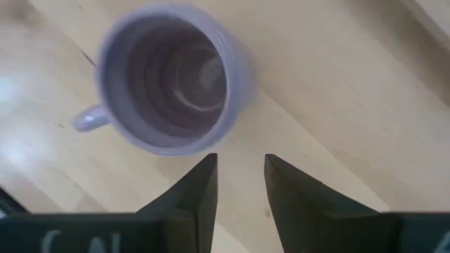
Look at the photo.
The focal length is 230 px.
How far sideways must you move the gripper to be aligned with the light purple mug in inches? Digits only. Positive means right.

-2.0

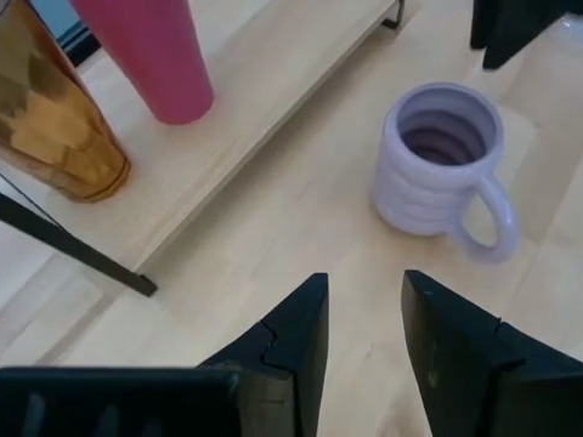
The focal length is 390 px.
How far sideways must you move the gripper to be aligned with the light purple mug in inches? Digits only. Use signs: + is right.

3.5

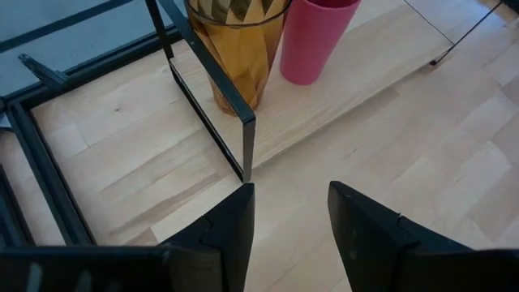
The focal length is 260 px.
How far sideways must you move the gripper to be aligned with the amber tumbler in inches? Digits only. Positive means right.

-1.1

